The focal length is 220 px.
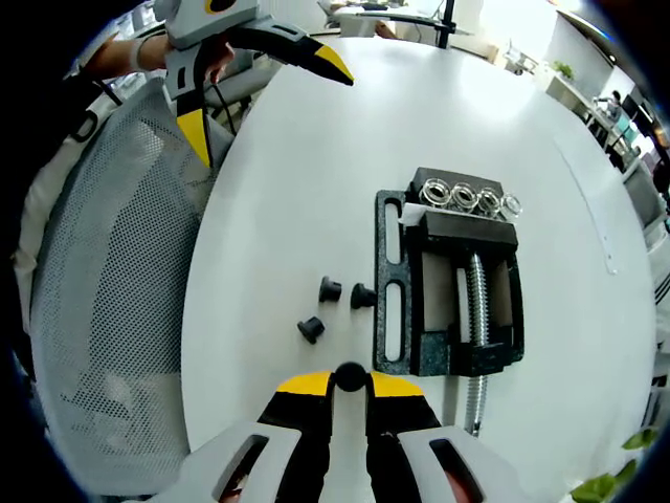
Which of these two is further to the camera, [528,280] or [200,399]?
[528,280]

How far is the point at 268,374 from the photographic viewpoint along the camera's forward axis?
0.152m

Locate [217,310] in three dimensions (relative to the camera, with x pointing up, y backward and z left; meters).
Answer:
(-0.038, -0.168, 0.111)

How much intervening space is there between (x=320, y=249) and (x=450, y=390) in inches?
6.19

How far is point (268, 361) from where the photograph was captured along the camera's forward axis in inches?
6.13

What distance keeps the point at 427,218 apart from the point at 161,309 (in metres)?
0.261

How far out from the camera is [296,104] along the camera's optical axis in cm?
25.3

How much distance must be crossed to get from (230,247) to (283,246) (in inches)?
2.07

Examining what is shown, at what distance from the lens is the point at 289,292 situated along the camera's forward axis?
0.564 feet

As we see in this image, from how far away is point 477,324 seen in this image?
12.3 cm

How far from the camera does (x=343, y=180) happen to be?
0.203m

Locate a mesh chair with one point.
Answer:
(94, 313)

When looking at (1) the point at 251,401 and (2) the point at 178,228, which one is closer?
(1) the point at 251,401

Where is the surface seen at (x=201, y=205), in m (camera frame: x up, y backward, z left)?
(0.074, -0.223, 0.174)

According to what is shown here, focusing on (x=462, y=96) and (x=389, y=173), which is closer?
(x=389, y=173)

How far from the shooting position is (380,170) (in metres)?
0.207

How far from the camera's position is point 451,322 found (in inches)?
5.41

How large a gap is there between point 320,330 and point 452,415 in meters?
0.129
